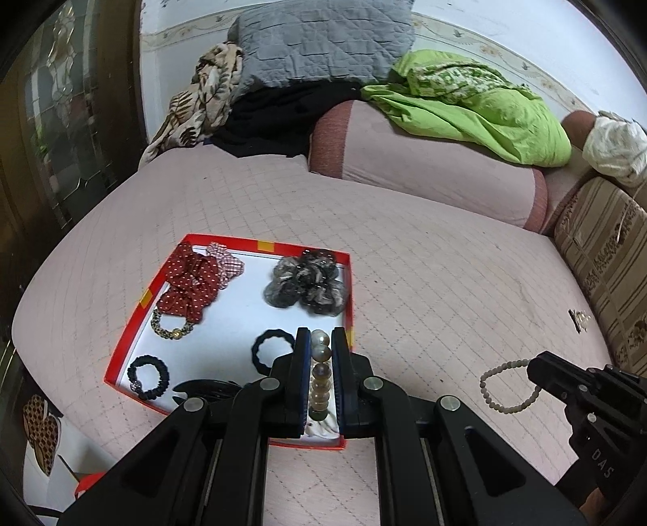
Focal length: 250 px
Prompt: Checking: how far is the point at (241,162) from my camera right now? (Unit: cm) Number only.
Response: 60.9

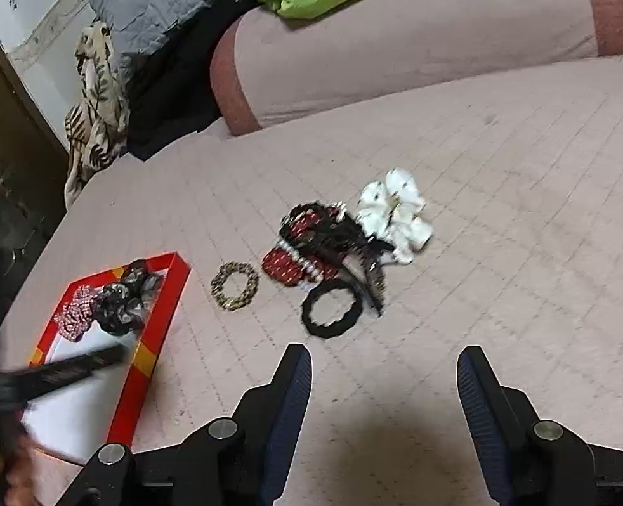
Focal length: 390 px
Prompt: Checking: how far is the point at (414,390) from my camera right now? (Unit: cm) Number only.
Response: 24.4

